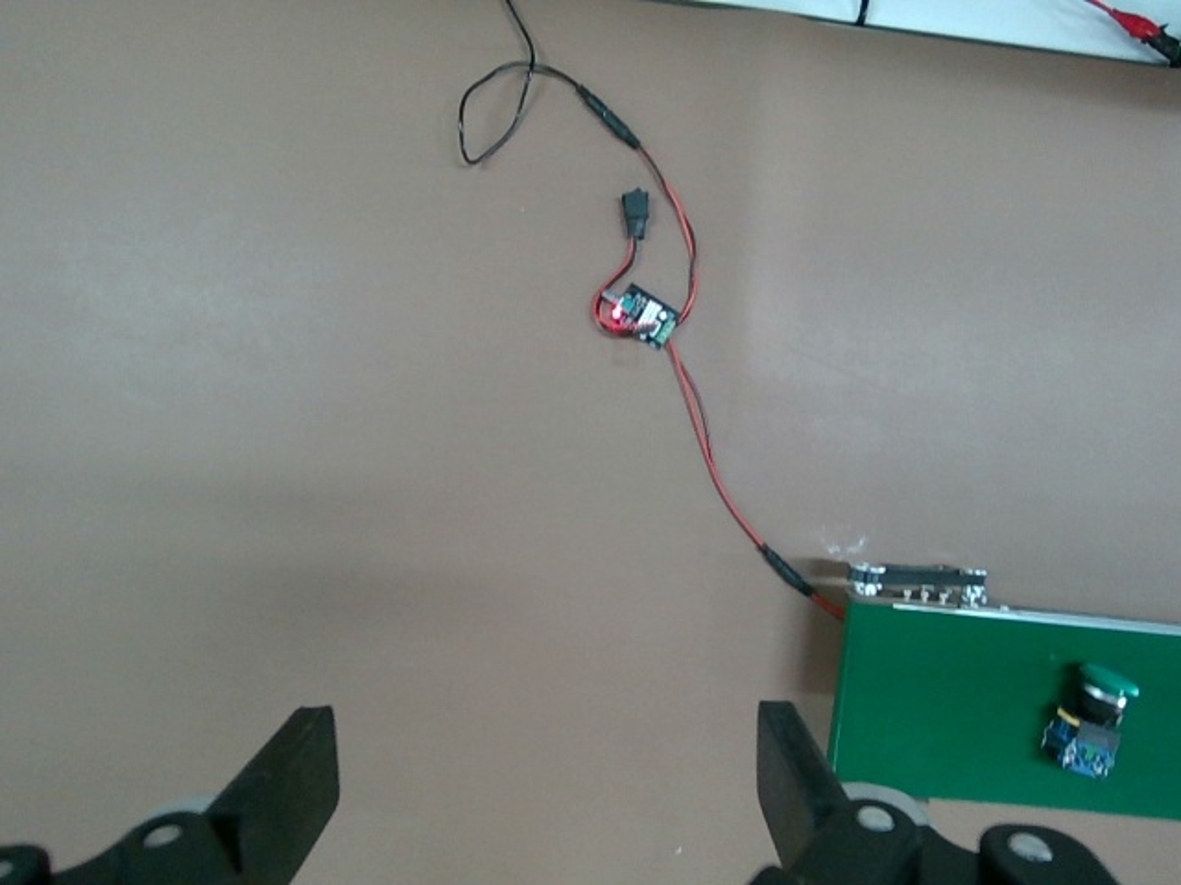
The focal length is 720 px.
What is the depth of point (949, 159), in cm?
58.7
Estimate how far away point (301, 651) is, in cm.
60.2
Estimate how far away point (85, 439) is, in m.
0.585
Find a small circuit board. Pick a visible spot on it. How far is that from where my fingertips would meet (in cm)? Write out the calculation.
Where the fingertips would meet: at (551, 720), depth ≈ 16.4 cm
Small circuit board: at (641, 312), depth ≈ 57.9 cm
Forward = object depth − fingertip depth = 57.9 − 16.4 = 41.5 cm
Right of the fingertips ≈ 4.7 cm
Down from the fingertips ≈ -17.4 cm
Total distance = √(forward² + right² + down²) = √(41.5² + 4.7² + (-17.4)²) = 45.2 cm
